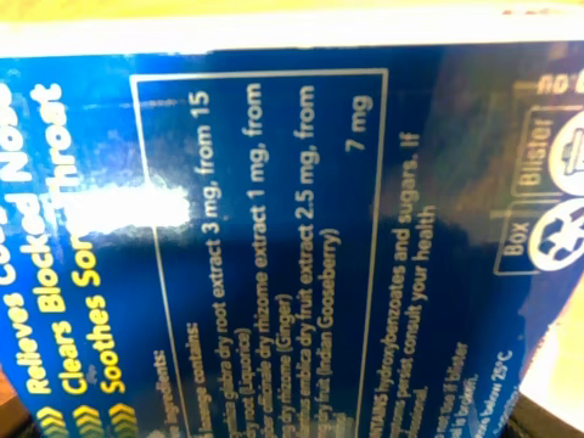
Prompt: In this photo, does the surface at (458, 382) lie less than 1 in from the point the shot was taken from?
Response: no

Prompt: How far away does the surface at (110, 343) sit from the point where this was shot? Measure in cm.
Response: 5.5

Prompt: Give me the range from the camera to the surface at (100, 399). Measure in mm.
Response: 58

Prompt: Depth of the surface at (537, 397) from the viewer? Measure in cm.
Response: 25.7

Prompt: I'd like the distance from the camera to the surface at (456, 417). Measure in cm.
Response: 6.2

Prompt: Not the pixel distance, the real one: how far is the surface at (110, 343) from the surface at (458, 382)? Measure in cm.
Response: 5.1

